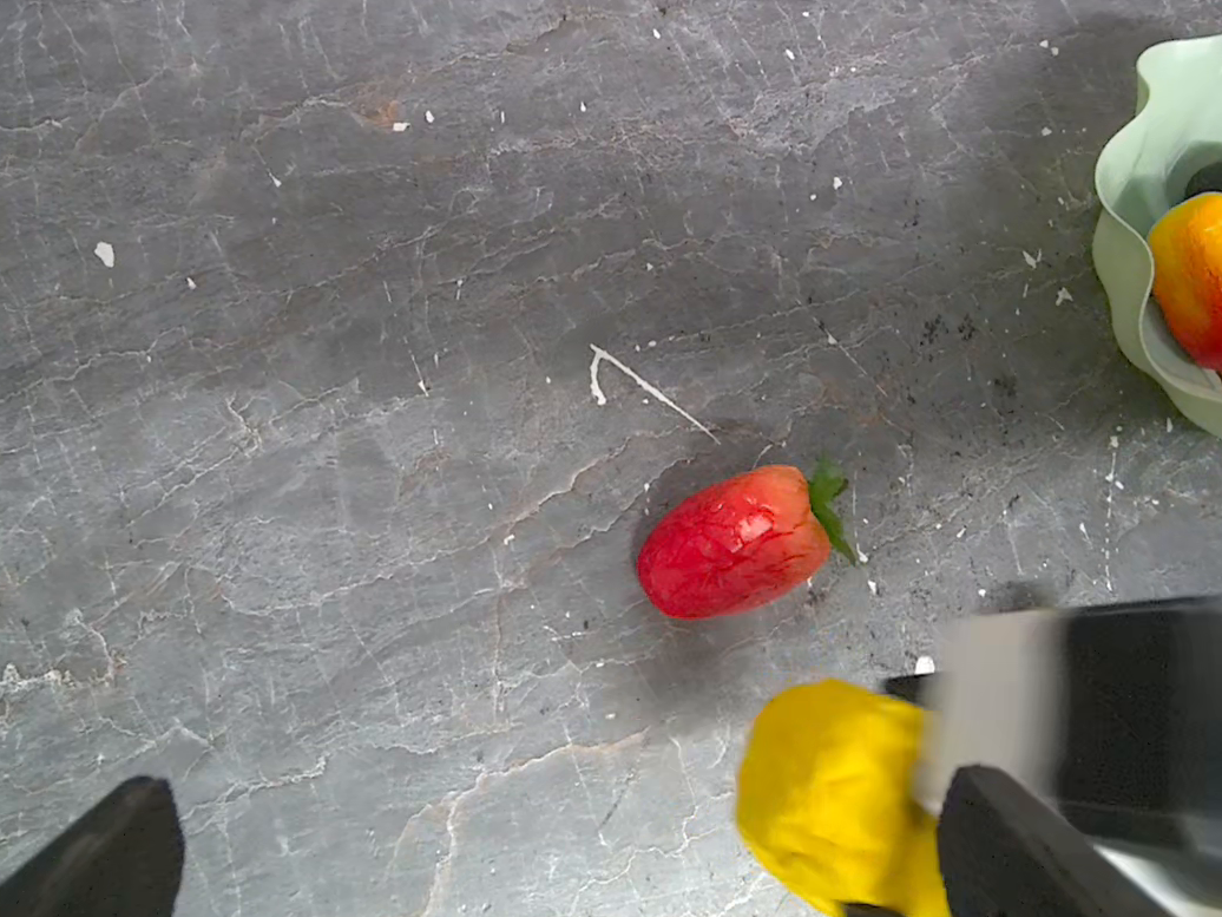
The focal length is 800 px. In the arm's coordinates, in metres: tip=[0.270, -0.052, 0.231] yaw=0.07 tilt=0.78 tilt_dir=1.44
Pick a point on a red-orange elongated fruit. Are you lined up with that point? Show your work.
Red-orange elongated fruit: pixel (1206, 287)
Spot straight below the gripper: (443, 703)
Gap right in the image ≈ 0.352 m
Gap up in the image ≈ 0.168 m
Image right, in the arm's axes = (cos(yaw), sin(yaw)) = (cos(0.07), sin(0.07)) = (0.998, 0.070)
Image up, in the arm's axes = (-sin(yaw), cos(yaw)) = (-0.070, 0.998)
Move = gap right × image right + gap up × image up = 0.352 × (0.998, 0.070) + 0.168 × (-0.070, 0.998) = (0.340, 0.192) m
New position = tip + move = (0.270, -0.052) + (0.340, 0.192) = (0.610, 0.140) m
Distance to move = √(0.340² + 0.192²) = 0.390 m
Lined up (within 0.02 m)? 0.390 ≥ 0.02, so no
